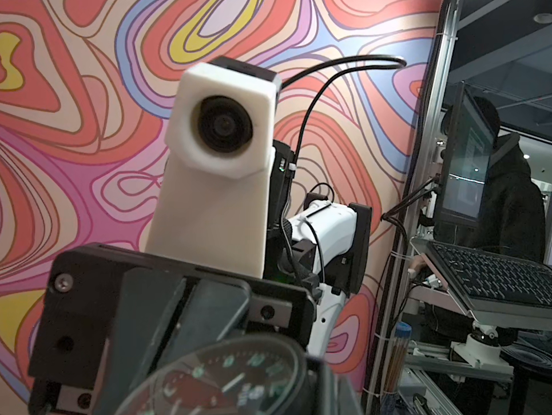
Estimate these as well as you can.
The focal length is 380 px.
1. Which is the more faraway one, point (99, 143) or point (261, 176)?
point (99, 143)
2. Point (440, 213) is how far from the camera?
60.9 centimeters
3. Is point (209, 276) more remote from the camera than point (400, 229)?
no
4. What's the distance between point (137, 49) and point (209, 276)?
66.3 centimeters
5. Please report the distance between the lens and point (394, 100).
77.3 centimeters
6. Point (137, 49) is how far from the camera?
71.7 centimeters
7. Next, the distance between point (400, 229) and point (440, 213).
17.9 centimeters
